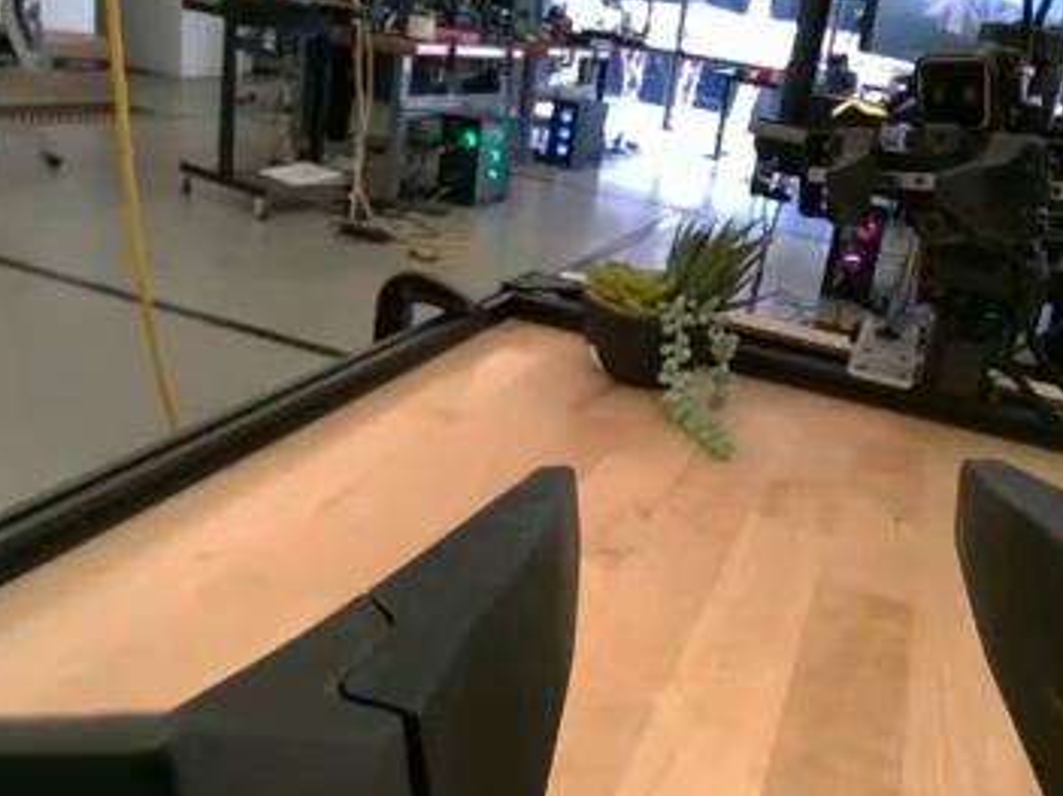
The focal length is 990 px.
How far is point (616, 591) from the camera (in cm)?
44.7
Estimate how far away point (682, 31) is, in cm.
533.8
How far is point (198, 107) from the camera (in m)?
5.473
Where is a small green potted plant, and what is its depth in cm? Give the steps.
Pixel: (658, 337)
Edge pixels: (587, 312), (733, 339)
Apparent size = sqrt((733 - 587)^2 + (339 - 312)^2) = 148 px
Real size ≈ 10.5 cm
Depth = focal length * real size / apparent size = 990 * 10.5 / 148 = 70.2 cm
